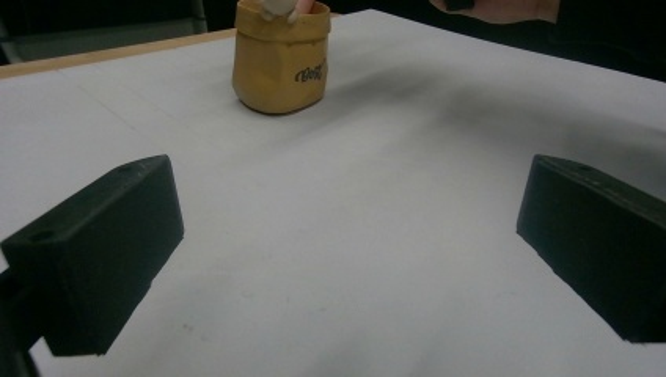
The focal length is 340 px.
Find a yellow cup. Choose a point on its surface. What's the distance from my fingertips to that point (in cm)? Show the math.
Where the fingertips would meet: at (348, 174), depth ~ 10.8 cm
Yellow cup: at (280, 66), depth ~ 26.4 cm
Forward = object depth - fingertip depth = 26.4 - 10.8 = 15.6 cm
Right of the fingertips ~ -4.6 cm
Down from the fingertips ~ -9.0 cm
Total distance = sqrt(forward**2 + right**2 + down**2) = sqrt(15.6**2 + (-4.6)**2 + (-9.0)**2) = 18.6 cm
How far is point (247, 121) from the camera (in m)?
0.279
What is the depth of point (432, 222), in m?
0.203
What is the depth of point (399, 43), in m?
0.496
